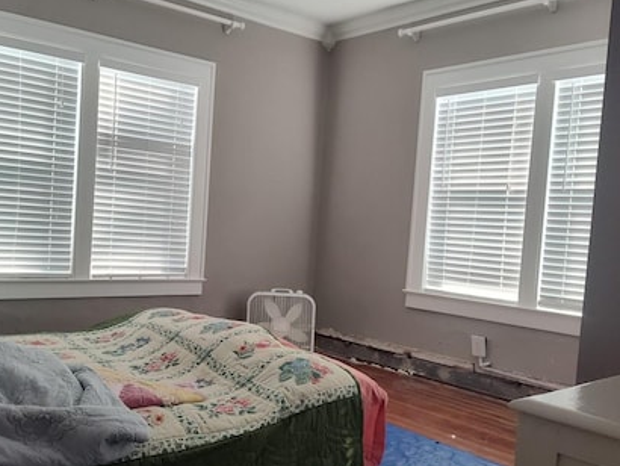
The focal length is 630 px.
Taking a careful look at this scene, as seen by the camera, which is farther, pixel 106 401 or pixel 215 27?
pixel 215 27

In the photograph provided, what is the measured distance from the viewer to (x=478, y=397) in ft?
13.3

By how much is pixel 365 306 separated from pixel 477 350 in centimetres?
98

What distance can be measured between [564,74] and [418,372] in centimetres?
212

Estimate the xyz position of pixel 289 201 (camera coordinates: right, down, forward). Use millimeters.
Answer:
(-166, -240, 4968)

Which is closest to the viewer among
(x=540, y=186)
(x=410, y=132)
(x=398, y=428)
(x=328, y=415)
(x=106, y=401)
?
(x=106, y=401)

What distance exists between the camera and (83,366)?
2.27 m

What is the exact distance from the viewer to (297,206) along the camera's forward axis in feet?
16.5

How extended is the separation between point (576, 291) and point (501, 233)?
0.59 m

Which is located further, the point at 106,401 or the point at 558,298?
the point at 558,298

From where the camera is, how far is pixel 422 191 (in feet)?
14.9

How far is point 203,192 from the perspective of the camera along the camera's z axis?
440 centimetres

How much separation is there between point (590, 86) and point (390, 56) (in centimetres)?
148

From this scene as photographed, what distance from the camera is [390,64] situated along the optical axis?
4.76m

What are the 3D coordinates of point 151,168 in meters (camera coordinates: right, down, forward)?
(-1.05, -0.43, 4.14)

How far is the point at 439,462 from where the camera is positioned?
112 inches

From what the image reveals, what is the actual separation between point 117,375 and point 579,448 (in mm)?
1839

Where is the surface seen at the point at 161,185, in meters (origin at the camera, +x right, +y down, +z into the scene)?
(-1.00, -0.32, 4.19)

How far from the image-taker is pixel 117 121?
13.0ft

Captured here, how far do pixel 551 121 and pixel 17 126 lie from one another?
3119 mm

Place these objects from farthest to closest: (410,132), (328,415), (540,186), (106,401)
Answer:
1. (410,132)
2. (540,186)
3. (328,415)
4. (106,401)

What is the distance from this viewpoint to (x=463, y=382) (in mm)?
4222
